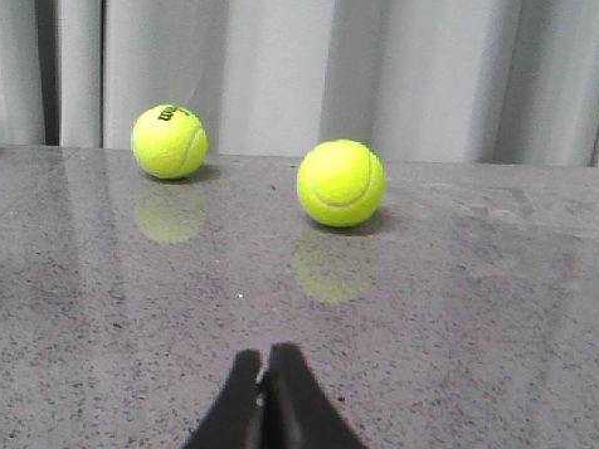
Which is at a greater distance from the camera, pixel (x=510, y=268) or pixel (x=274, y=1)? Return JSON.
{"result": "pixel (x=274, y=1)"}

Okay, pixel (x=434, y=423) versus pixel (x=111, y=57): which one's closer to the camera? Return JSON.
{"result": "pixel (x=434, y=423)"}

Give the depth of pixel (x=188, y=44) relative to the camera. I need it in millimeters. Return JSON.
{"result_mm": 633}

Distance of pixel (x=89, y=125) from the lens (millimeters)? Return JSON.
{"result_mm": 645}

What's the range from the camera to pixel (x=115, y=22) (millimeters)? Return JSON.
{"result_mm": 604}

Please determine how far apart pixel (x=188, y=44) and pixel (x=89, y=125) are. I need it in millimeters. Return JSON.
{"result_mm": 134}

